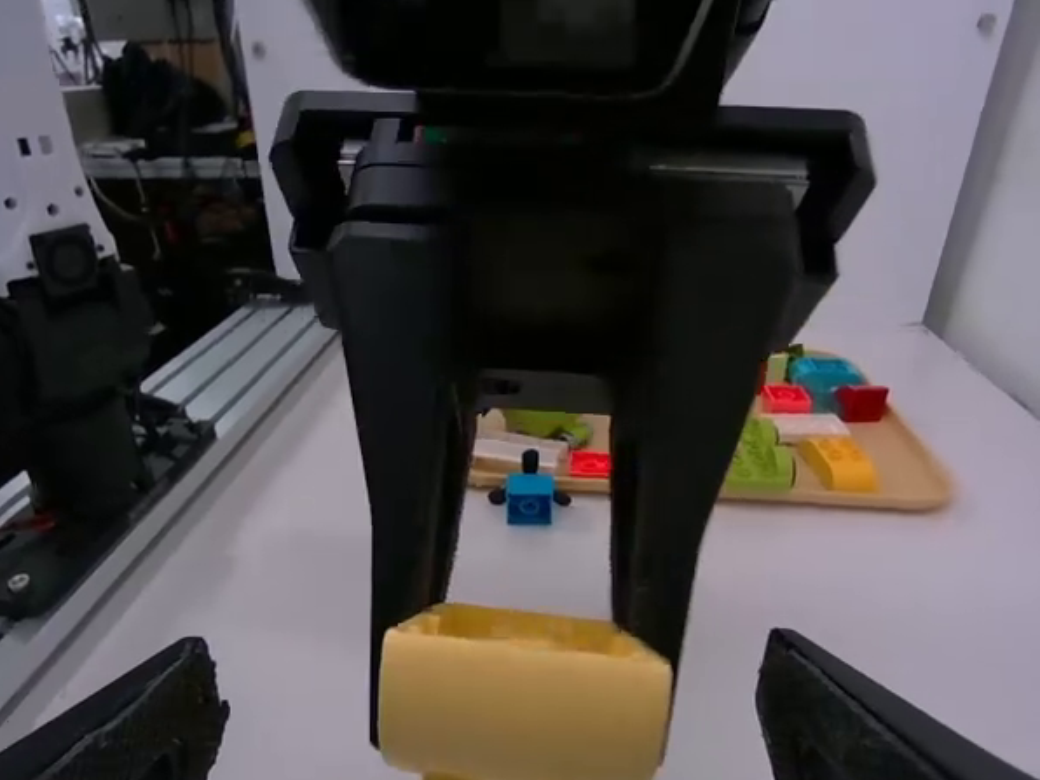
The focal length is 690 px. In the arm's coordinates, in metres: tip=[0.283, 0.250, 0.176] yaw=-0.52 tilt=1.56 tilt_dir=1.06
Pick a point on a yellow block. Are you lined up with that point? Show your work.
Yellow block: at (548, 705)
Where the gripper would land if it went straight down: (488, 672)
Offset right in the image ≈ 0.006 m
Offset up in the image ≈ -0.017 m
Image right, in the arm's axes = (cos(yaw), sin(yaw)) = (cos(-0.52), sin(-0.52)) = (0.868, -0.497)
Image up, in the arm's axes = (-sin(yaw), cos(yaw)) = (0.497, 0.868)
Move = offset right × image right + offset up × image up = 0.006 × (0.868, -0.497) + (-0.017) × (0.497, 0.868) = (-0.003, -0.018) m
Goal = tip + move = (0.283, 0.250) + (-0.003, -0.018) = (0.280, 0.232) m
Distance to move = √((-0.003)² + (-0.018)²) = 0.018 m
Lined up (within 0.02 m)? 0.018 < 0.02, so yes
